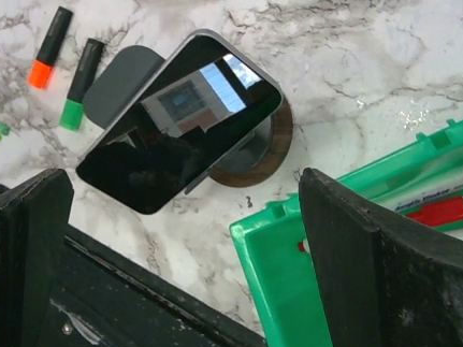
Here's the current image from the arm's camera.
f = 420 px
Input: Suppose the green highlighter @ column 84, row 76 gets towed away from the phone @ column 208, row 96. Which side of the green highlighter @ column 84, row 76 is at the back, right or left?
Output: right
Input: To focus on the green highlighter @ column 84, row 76 instead of the phone @ column 208, row 96, should a photographer set the lens nearer or farther?
Output: farther
Input: Would a rule saying the gripper must be to the left of the green highlighter @ column 84, row 76, in the camera's view, be satisfied?
Output: no
Input: Would the camera flash's light be weaker by the time it reached the green highlighter @ column 84, row 76 than at the phone @ column 208, row 96?
Output: yes
